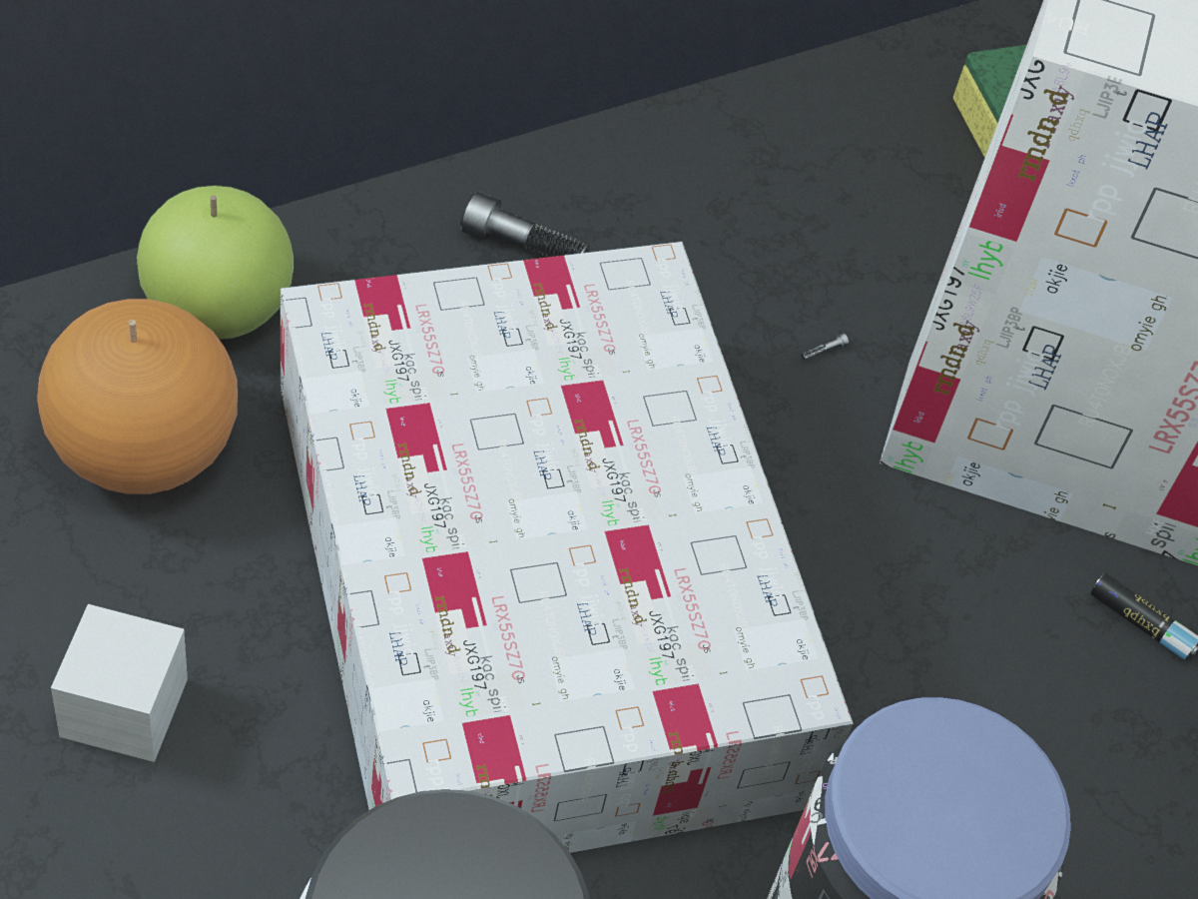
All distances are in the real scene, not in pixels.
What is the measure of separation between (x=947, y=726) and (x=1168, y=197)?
194 millimetres

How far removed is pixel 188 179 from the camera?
127.7cm

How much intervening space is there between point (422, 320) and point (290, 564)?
0.344 ft

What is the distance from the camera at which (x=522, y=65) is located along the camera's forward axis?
4.398 feet

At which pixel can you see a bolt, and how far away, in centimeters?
(839, 341), 91.5 centimeters

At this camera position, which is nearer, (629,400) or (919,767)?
(919,767)

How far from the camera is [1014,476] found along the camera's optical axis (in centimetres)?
86.5

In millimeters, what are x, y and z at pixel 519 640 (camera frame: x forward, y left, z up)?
(742, 27, -65)

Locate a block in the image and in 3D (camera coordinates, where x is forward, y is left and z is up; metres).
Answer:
(120, 682), at (0.748, 0.164, -0.080)

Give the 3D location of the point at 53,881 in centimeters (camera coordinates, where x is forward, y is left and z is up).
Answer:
(74.0, 18.5, -14.6)

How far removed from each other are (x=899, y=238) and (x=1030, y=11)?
17.2 cm

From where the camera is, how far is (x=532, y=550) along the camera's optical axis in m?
0.76

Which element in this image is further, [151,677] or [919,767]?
[151,677]

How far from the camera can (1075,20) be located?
714mm

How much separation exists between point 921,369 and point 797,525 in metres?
0.08

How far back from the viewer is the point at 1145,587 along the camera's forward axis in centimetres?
86.4

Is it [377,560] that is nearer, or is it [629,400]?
[377,560]

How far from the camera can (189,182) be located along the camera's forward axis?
1.28 meters

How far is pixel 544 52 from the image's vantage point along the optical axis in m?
1.34
